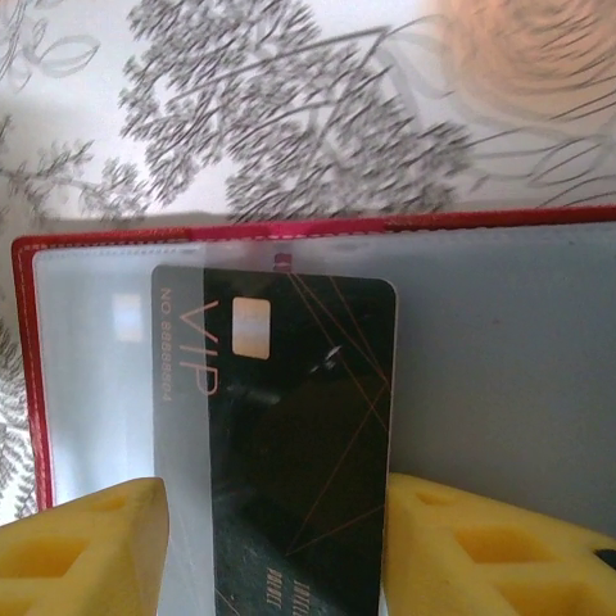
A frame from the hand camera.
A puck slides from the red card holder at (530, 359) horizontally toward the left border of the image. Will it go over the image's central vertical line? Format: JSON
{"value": "yes"}
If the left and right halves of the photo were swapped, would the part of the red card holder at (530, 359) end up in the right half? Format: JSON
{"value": "no"}
